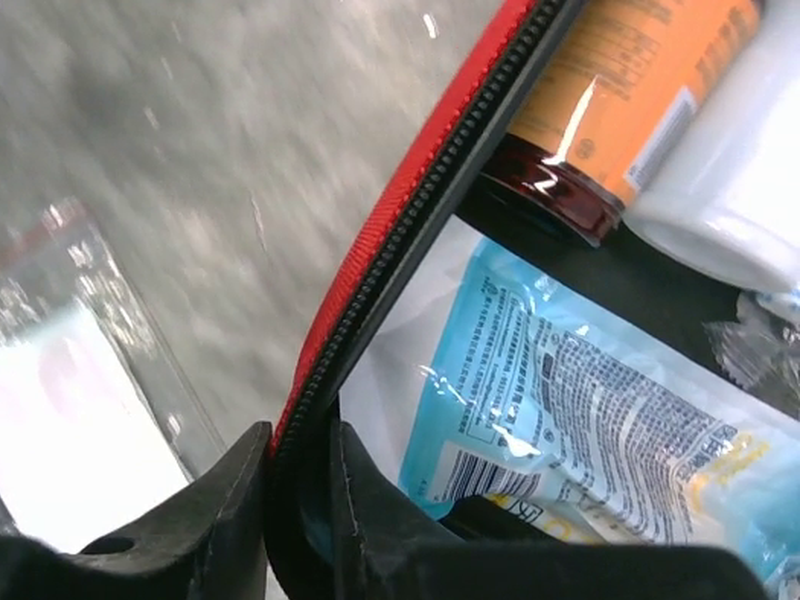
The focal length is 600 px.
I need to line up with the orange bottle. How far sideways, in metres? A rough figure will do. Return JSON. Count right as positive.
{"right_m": 0.07}
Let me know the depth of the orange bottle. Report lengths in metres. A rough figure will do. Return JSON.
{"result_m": 0.13}
